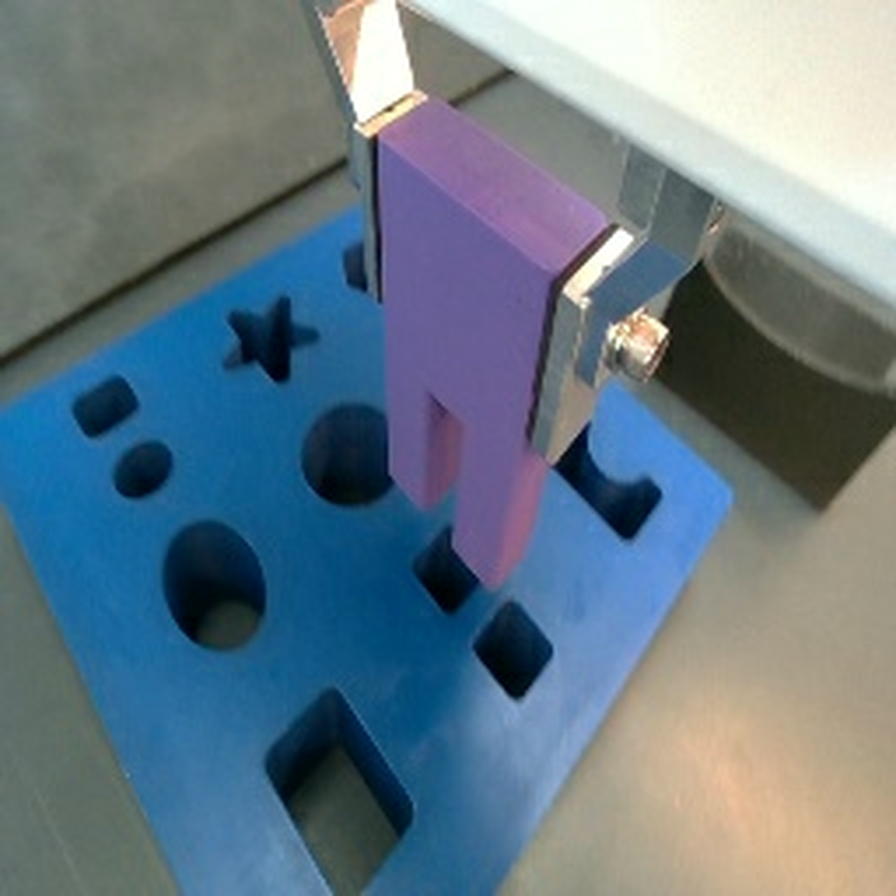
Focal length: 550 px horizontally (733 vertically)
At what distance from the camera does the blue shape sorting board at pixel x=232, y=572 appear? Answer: about 22.8 cm
